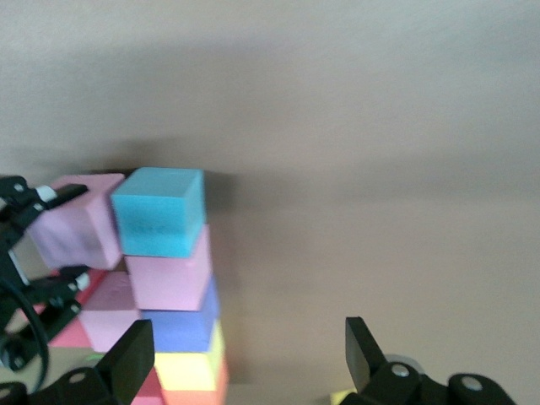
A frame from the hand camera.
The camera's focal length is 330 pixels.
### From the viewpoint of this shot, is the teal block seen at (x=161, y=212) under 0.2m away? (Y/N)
N

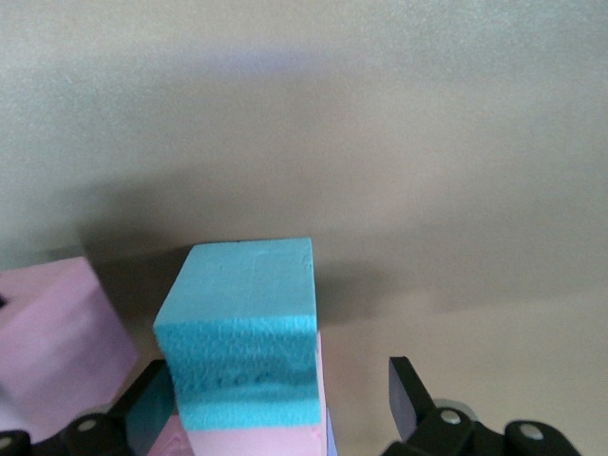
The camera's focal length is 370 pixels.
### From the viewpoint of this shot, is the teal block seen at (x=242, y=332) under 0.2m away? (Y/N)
Y

